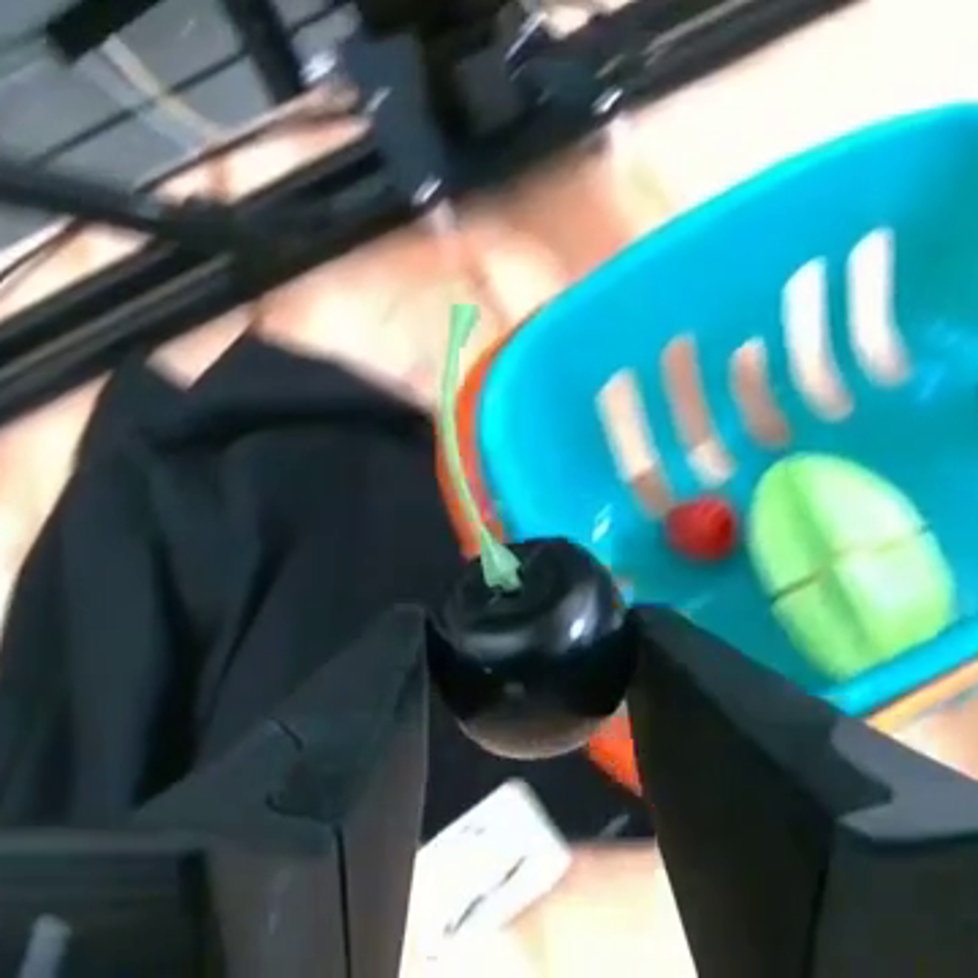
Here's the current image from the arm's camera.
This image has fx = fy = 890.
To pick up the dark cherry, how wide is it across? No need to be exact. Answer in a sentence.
The dark cherry measures 2 cm across.
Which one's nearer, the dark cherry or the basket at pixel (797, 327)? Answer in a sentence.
Measured from the camera, the closer of the dark cherry and the basket at pixel (797, 327) is the dark cherry.
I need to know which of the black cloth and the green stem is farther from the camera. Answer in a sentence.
Of the black cloth and the green stem, the one sitting further away is the black cloth.
